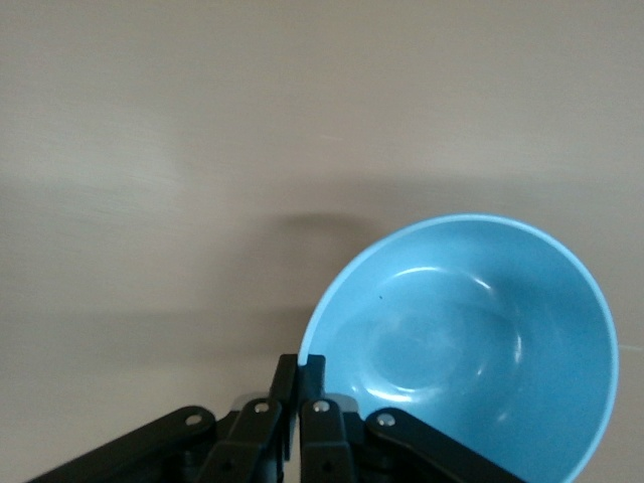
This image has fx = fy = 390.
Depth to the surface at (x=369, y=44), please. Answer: 8.5 inches
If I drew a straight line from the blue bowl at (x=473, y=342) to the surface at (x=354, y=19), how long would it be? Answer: 7.1 inches
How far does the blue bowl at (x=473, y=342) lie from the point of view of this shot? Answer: 7.2 inches
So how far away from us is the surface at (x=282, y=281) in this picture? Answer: 9.0 inches
